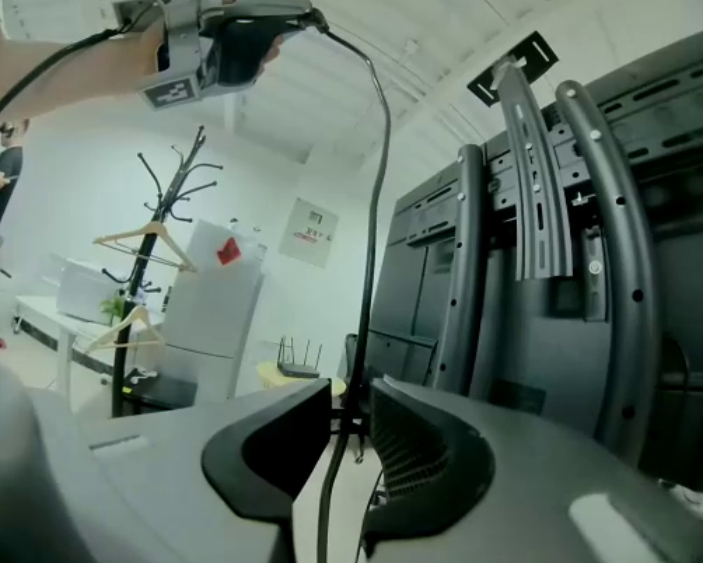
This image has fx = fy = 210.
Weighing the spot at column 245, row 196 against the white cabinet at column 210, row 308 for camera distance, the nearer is the white cabinet at column 210, row 308.
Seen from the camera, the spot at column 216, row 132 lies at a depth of 1.72 m.
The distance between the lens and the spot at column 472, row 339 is 0.25 m.
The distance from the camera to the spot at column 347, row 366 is 1.98 m.
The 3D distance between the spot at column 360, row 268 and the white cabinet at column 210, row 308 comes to 1.41 m.
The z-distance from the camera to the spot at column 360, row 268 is 2.15 m.
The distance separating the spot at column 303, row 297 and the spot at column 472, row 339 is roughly 1.71 m.
